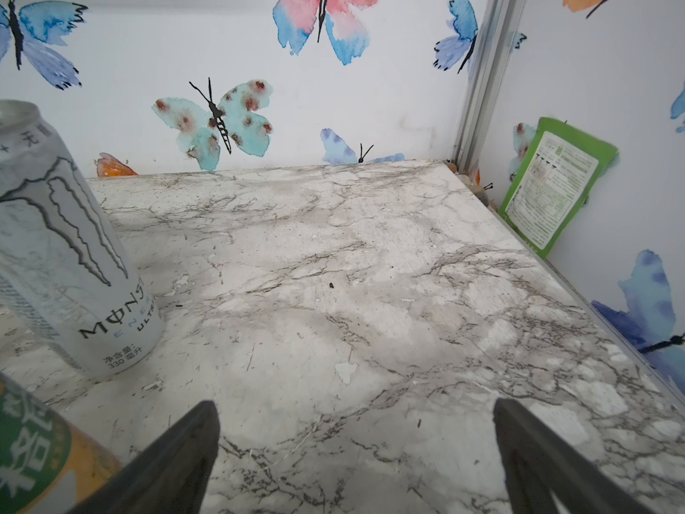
* **delta to the silver can (gripper frame):** 5.7 in to the left, 1.7 in up, 2.1 in forward
